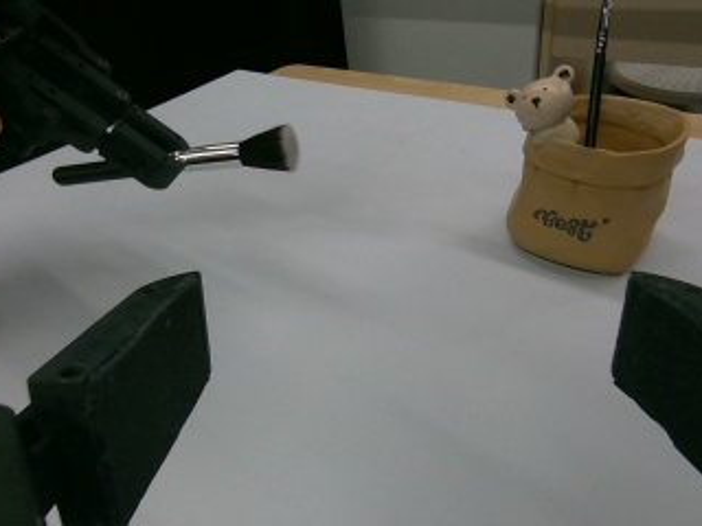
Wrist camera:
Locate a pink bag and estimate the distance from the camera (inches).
Not visible.
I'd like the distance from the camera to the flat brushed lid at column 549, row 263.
No flat brushed lid visible.
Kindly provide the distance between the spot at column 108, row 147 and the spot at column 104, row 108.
Approx. 1.3 inches.
